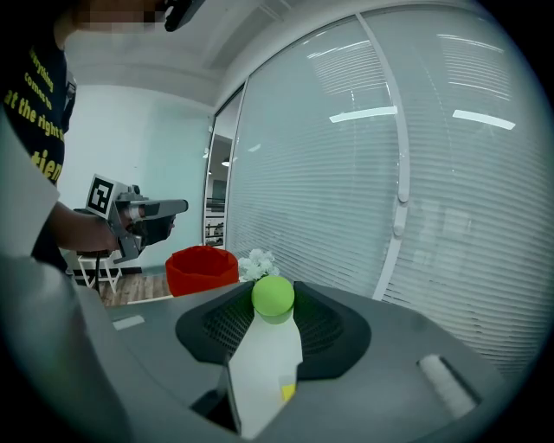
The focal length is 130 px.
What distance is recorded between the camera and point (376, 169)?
34.6cm

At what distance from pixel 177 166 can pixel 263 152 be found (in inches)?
55.54

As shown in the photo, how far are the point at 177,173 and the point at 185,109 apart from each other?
904mm

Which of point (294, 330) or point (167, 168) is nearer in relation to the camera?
point (294, 330)

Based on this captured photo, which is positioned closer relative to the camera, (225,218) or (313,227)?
(313,227)

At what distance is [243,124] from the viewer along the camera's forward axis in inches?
35.60

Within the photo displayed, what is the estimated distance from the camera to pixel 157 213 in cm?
18.4

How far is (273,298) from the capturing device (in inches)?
3.75

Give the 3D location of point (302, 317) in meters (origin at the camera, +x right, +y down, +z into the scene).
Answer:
(0.021, 0.079, 0.087)

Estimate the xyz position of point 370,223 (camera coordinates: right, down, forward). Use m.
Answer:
(0.303, 0.019, 0.367)

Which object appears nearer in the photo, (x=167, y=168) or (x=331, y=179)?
(x=331, y=179)

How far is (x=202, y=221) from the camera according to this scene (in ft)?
5.886

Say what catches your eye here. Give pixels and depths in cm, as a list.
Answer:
- green ball [273, 296]: 9.6 cm

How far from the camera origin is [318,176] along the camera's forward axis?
496 millimetres

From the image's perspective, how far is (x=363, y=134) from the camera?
0.360m

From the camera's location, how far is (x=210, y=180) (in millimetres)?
2152

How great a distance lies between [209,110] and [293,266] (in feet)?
7.363

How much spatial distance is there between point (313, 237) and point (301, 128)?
1.643 feet
